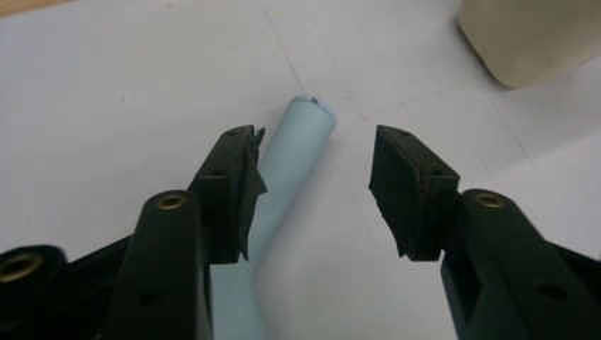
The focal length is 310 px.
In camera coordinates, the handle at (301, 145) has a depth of 16.2 cm.
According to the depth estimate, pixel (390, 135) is 10.1 cm from the camera.
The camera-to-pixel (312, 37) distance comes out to 21.4 cm.
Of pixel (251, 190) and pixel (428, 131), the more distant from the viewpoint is pixel (428, 131).
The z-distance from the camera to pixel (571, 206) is 19.3 cm.
